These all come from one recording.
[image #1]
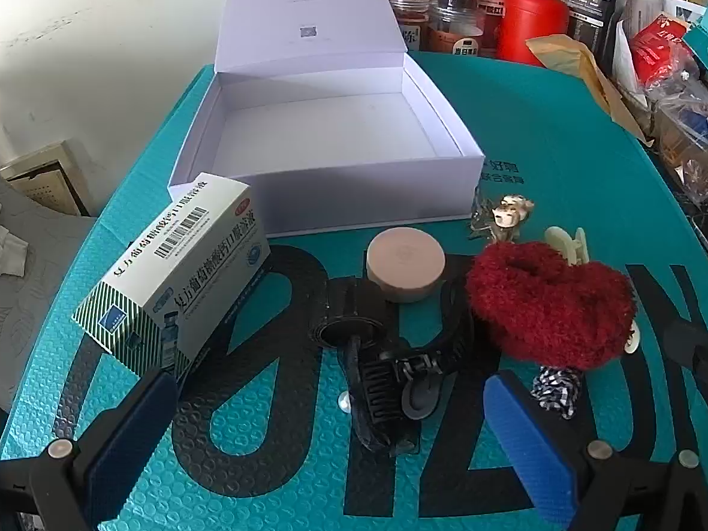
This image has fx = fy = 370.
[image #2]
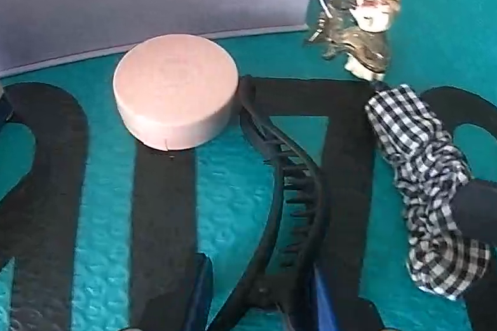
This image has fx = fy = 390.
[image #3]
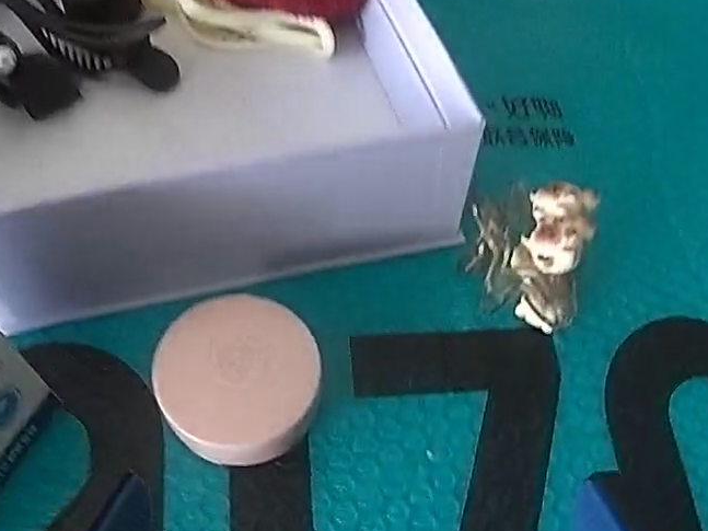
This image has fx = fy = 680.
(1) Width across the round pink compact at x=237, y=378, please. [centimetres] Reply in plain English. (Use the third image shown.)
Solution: The round pink compact at x=237, y=378 measures 5.1 centimeters across.
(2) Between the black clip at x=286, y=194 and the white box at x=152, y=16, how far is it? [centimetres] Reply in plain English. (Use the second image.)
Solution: From the white box at x=152, y=16 to the black clip at x=286, y=194 it is 10.5 centimeters.
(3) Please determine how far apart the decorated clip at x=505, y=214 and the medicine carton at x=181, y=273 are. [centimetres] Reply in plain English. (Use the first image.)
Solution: As the crow flies, the decorated clip at x=505, y=214 to the medicine carton at x=181, y=273 is 20.2 centimeters.
